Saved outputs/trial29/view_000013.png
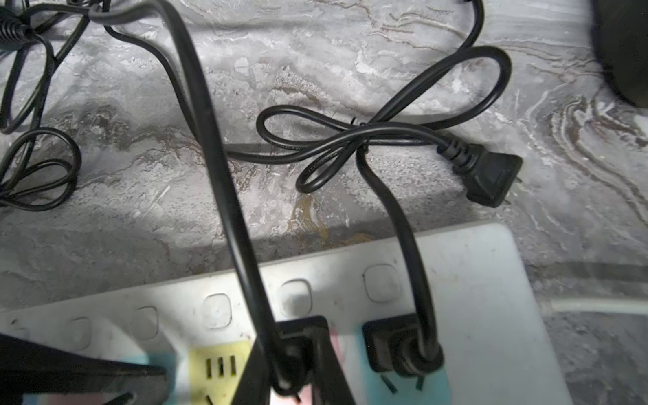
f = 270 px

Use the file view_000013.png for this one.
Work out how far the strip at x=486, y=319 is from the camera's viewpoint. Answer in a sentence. The camera is 12.7 cm from the strip at x=486, y=319.
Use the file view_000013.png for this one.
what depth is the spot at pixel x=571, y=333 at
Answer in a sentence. It's about 15.1 cm away.
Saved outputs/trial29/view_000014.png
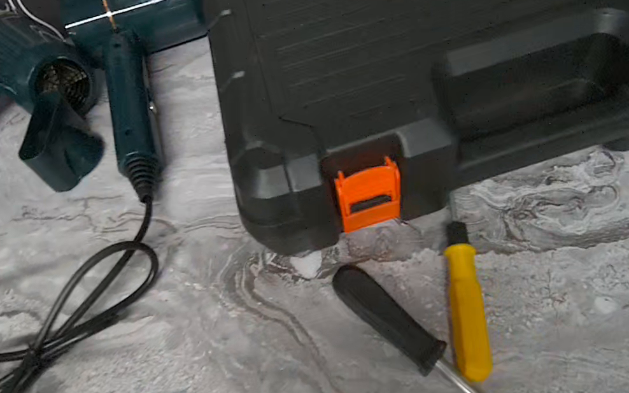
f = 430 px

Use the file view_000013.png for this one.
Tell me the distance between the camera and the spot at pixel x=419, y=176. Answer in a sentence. It's 17.1 cm away.
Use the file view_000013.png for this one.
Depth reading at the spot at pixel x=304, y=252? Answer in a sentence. The camera is 16.9 cm from the spot at pixel x=304, y=252.
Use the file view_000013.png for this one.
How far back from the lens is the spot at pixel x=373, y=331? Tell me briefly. Depth: 12.4 cm.
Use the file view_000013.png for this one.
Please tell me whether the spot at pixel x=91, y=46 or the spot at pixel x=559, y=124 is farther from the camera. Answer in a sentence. It would be the spot at pixel x=91, y=46.
